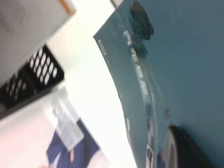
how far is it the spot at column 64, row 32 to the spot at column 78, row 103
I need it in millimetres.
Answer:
265 millimetres
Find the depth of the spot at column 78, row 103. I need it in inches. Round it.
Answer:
24 inches
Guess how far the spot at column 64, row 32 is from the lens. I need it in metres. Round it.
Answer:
0.72 metres
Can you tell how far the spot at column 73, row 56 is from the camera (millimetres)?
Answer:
696 millimetres
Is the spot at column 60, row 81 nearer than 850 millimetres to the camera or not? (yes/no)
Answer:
yes
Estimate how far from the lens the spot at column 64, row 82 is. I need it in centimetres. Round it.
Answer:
62 centimetres
